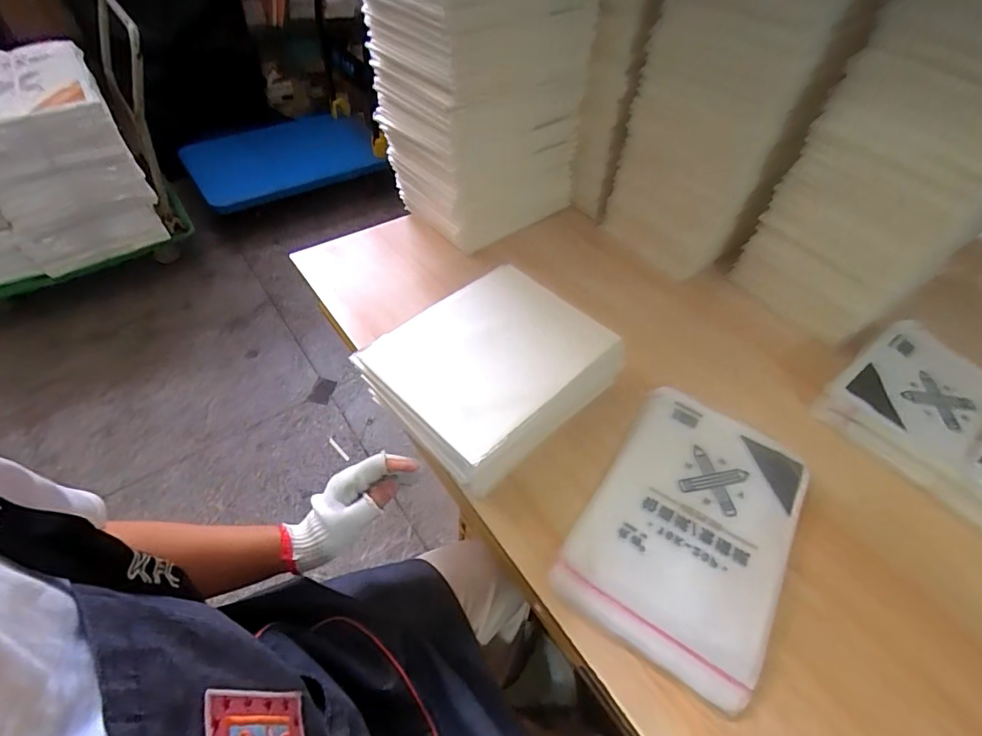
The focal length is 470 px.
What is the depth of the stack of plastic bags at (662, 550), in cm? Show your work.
Opposite edges: (768, 438), (639, 653)
Actual span ≈ 29.4 cm
Apparent span = √((768 − 639)² + (653 − 438)²) = 251 px
Distance = focal length × actual span / apparent span = 470 × 29.4 / 251 = 55.1 cm
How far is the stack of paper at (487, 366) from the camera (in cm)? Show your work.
Opposite edges: (419, 444), (575, 306)
Actual span ≈ 26.1 cm
Apparent span = √((575 − 419)² + (444 − 306)²) = 208 px
Distance = focal length × actual span / apparent span = 470 × 26.1 / 208 = 59.0 cm
